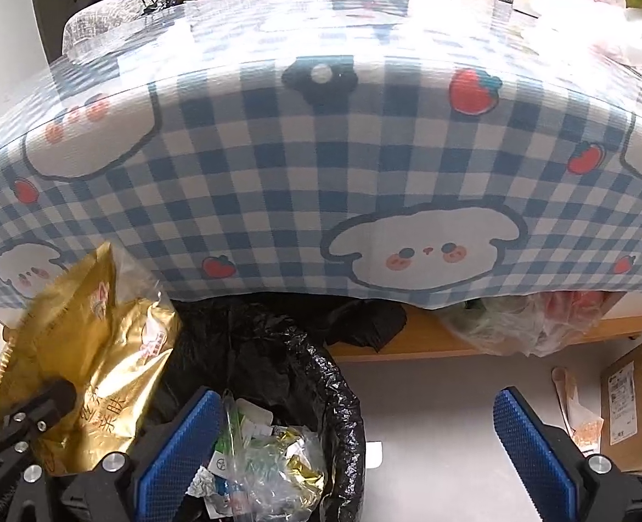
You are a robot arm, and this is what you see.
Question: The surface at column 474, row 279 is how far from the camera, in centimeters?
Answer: 22.4 centimeters

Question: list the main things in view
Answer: checked tablecloth, gold bag, lined trash bin, clear plastic bag, cardboard box, gripper fingers

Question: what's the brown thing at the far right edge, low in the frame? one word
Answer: box

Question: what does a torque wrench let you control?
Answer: how tight a fastener gets

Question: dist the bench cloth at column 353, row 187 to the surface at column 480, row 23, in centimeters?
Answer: 20.3 centimeters

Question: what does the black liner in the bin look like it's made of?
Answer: thin plastic

